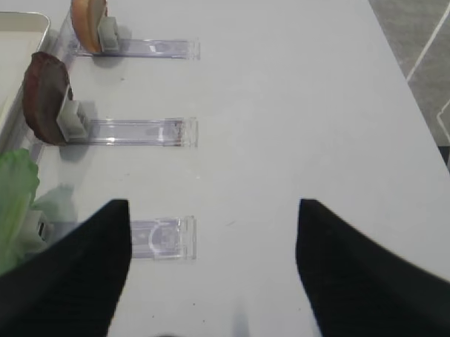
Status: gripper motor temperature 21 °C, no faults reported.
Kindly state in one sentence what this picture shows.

The picture shows a white table with several food-like items attached to clear strips on the left, seen from above a pair of dark gripper fingers.

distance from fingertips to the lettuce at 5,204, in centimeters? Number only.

21.4

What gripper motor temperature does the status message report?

The reported gripper motor temperature is 21 °C.

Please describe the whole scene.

A white work surface fills most of the view, with three clear plastic strips lying on it towards the left. Beside the strips stand a light brown item, a dark brown round item and a green leafy item, each next to a small white block. Two dark gripper fingers reach in from the bottom of the picture.

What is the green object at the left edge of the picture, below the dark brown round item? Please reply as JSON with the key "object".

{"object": "leaf of lettuce"}

